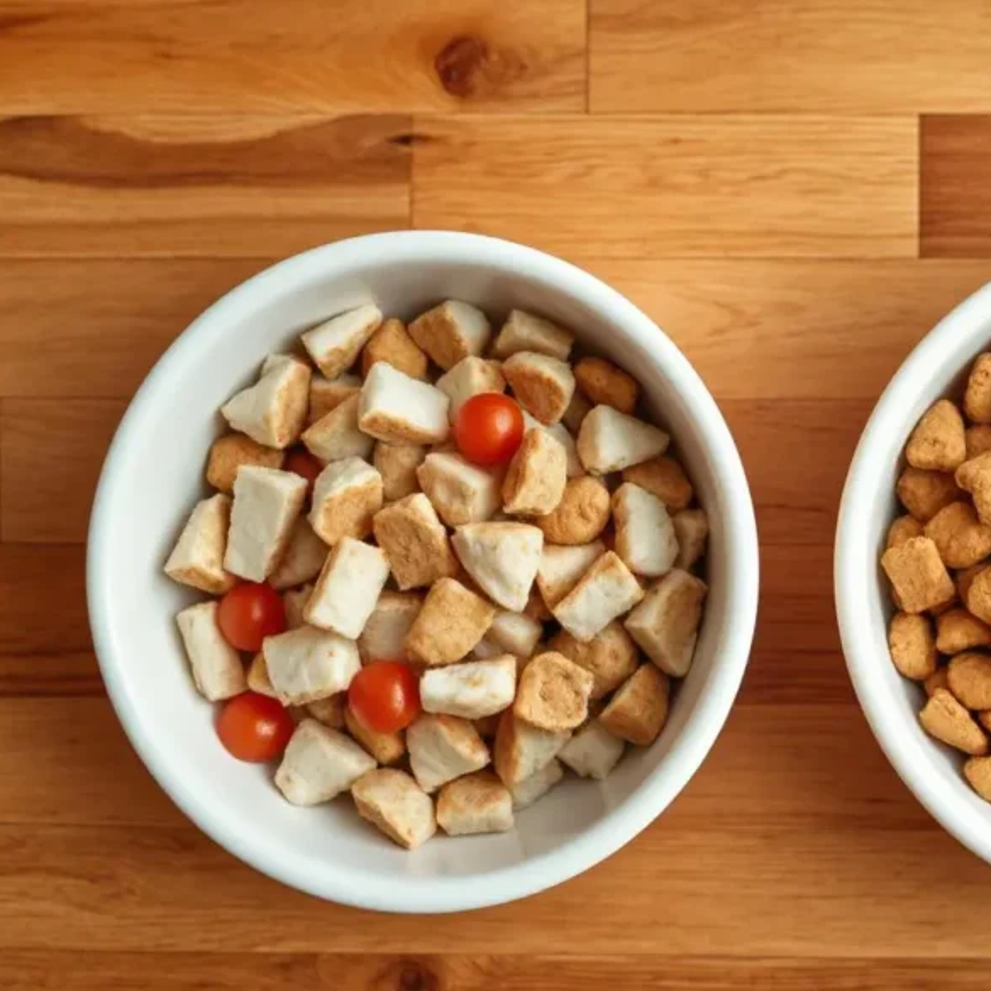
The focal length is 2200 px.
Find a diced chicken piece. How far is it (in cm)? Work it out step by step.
Position in the image: (263, 519)
Edges: (244, 578), (278, 470)
Apparent size = √((278 − 244)² + (578 − 470)²) = 113 px
Actual size ≈ 2.6 cm
Depth = focal length × actual size / apparent size = 2200 × 2.6 / 113 = 50.6 cm
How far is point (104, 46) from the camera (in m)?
0.557
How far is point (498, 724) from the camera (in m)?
0.516
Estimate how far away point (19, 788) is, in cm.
55.7
